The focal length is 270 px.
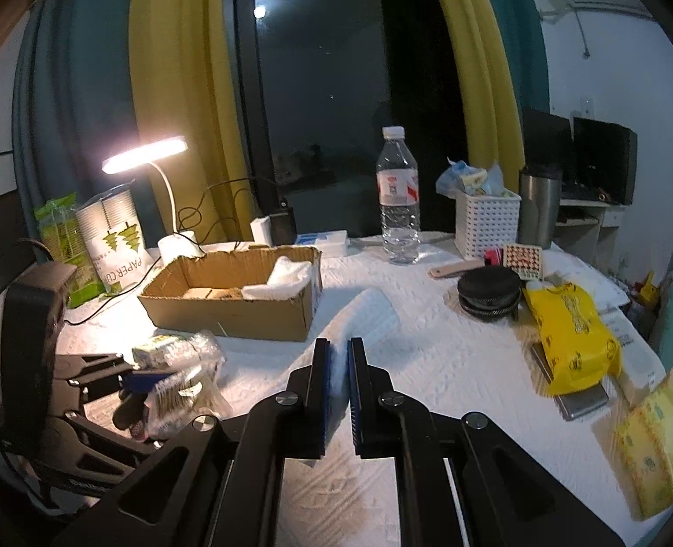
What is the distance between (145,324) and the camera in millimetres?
367

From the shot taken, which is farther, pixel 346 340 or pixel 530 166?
pixel 530 166

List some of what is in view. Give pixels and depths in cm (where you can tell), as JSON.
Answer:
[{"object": "black round case", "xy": [489, 294], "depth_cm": 27.7}, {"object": "tissue pack", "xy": [654, 444]}, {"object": "steel mug", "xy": [539, 206], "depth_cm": 36.6}, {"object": "cardboard box", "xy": [236, 294]}, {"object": "white basket", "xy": [487, 222], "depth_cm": 38.5}, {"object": "lit lamp", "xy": [143, 156], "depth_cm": 32.3}]

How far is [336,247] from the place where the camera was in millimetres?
500

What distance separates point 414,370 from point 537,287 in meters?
0.196

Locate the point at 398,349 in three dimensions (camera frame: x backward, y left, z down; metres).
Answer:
(-0.282, -0.067, 0.083)

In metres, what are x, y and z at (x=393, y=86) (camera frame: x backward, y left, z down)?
(-0.766, -0.199, -0.652)

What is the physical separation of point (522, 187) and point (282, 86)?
0.763m

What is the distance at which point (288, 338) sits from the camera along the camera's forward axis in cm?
31.2

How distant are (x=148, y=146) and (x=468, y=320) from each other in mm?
522

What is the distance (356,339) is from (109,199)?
1.978 feet

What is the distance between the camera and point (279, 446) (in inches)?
2.43

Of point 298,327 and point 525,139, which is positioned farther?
point 525,139

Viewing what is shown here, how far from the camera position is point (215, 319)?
12.26 inches

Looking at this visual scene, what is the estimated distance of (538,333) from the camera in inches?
9.88

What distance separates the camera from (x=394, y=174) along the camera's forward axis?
1.245 feet

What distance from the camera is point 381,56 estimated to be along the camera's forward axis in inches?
28.06

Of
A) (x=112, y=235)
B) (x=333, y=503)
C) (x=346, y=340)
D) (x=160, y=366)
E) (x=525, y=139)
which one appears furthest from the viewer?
(x=525, y=139)
